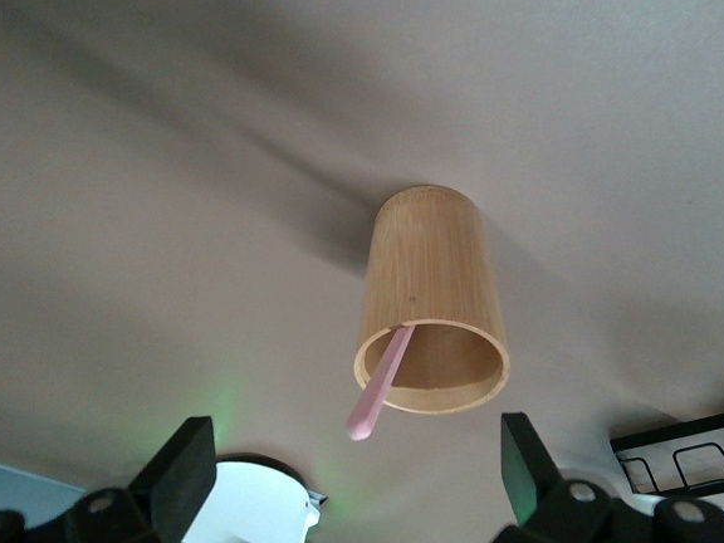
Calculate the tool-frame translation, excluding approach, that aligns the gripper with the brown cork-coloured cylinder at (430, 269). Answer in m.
Right 0.032 m, then up 0.034 m
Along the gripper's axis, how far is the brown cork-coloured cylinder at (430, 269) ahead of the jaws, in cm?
10.4 cm
